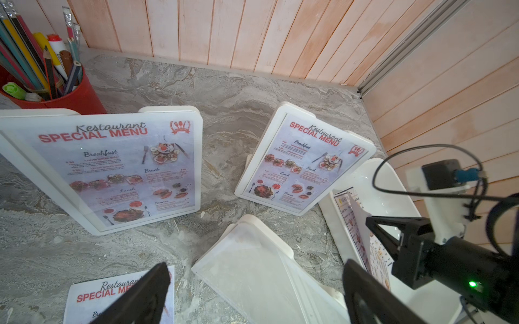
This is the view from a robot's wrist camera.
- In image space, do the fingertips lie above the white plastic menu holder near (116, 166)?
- No.
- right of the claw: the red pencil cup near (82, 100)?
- No.
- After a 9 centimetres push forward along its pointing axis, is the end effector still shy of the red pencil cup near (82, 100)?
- Yes.
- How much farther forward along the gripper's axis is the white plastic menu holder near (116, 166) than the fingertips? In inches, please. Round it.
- Approx. 5 inches.
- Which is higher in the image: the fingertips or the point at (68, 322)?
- The fingertips.
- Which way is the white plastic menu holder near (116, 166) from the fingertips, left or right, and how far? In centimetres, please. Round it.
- 16 centimetres to the left.
